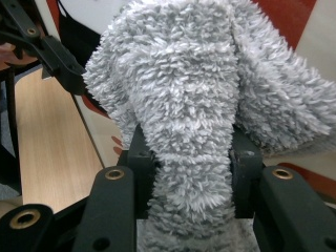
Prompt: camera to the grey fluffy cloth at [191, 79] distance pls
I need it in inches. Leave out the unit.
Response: 3.0

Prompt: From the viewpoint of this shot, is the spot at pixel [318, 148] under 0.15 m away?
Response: yes

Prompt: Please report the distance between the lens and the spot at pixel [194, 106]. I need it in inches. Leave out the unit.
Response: 3.0

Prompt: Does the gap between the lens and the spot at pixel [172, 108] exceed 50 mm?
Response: yes

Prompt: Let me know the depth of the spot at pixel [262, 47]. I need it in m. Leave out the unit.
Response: 0.075

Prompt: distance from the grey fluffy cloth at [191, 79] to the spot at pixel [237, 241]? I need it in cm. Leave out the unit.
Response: 5.8

